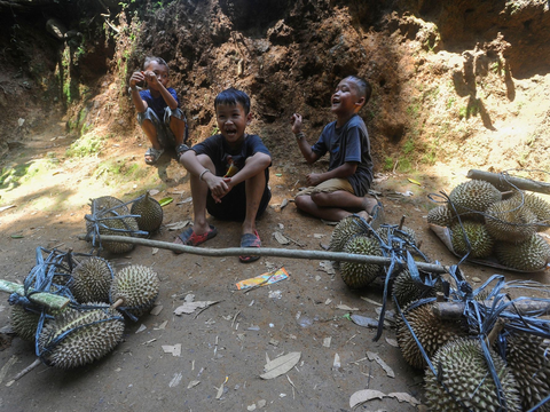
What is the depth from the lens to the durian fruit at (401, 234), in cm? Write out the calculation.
Edge pixels: (377, 233), (415, 235)
Real size parallel to the image plane ≈ 26.1 cm
Size in pixels = √((415 - 377)² + (235 - 233)²) = 38 px
Focal length ≈ 290 px
Distance = focal length · real size / size in pixels = 290 · 26.1 / 38 = 199.2 cm
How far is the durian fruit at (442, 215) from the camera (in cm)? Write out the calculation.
Edge pixels: (426, 218), (454, 218)
Real size parallel to the image plane ≈ 25.9 cm
Size in pixels = 454 - 426 = 28 px
Distance = focal length · real size / size in pixels = 290 · 25.9 / 28 = 268.2 cm
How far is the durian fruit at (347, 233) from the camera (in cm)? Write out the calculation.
Edge pixels: (328, 249), (367, 223)
Real size parallel to the image plane ≈ 36.5 cm
Size in pixels = √((367 - 328)² + (249 - 223)²) = 47 px
Distance = focal length · real size / size in pixels = 290 · 36.5 / 47 = 225.2 cm
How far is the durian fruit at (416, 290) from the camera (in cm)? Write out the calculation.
Edge pixels: (395, 297), (439, 282)
Real size parallel to the image plane ≈ 27.4 cm
Size in pixels = √((439 - 395)² + (297 - 282)²) = 46 px
Distance = focal length · real size / size in pixels = 290 · 27.4 / 46 = 172.7 cm
